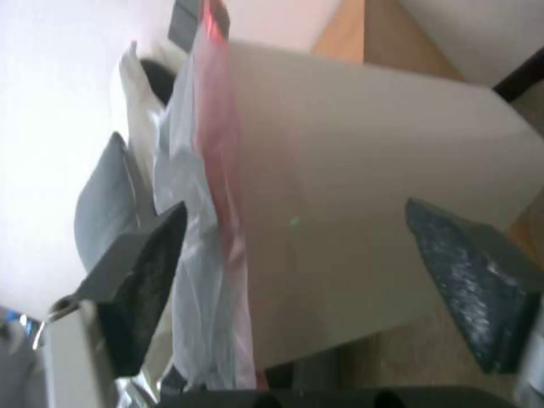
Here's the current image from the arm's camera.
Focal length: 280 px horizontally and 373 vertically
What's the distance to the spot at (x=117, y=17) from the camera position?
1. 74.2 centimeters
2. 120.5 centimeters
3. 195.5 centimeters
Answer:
1. 74.2 centimeters
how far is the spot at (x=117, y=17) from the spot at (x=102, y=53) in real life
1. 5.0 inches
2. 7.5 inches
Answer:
1. 5.0 inches
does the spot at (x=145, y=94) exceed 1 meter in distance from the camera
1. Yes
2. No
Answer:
2. No
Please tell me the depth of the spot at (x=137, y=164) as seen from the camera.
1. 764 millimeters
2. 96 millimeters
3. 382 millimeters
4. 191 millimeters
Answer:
1. 764 millimeters
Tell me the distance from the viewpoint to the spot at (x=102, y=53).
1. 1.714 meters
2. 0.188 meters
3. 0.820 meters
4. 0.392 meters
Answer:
3. 0.820 meters
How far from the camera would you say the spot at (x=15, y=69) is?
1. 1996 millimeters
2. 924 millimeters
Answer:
2. 924 millimeters
